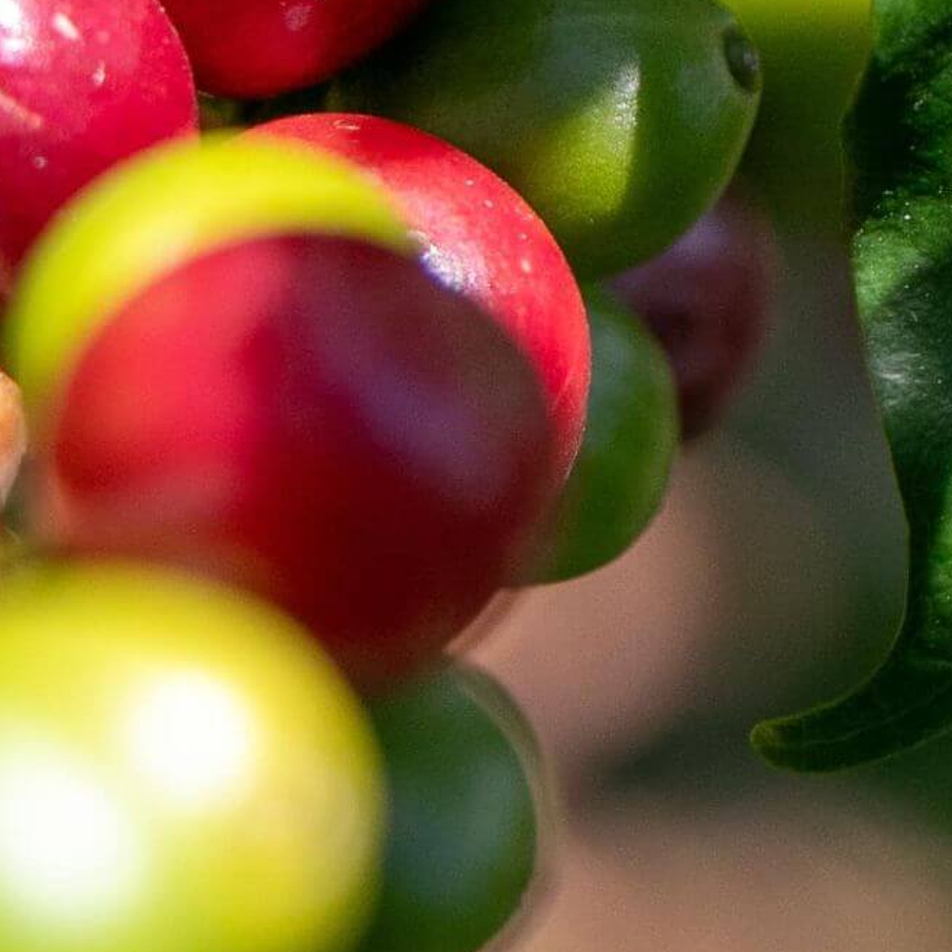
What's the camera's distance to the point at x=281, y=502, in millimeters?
It's about 83mm away.
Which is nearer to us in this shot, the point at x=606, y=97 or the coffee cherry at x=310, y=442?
The coffee cherry at x=310, y=442.
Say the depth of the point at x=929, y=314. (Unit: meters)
I'd say 0.109m.
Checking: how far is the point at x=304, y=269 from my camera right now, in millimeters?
84mm or so.
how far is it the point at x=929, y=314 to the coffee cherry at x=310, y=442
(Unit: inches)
Roughly 1.4in.
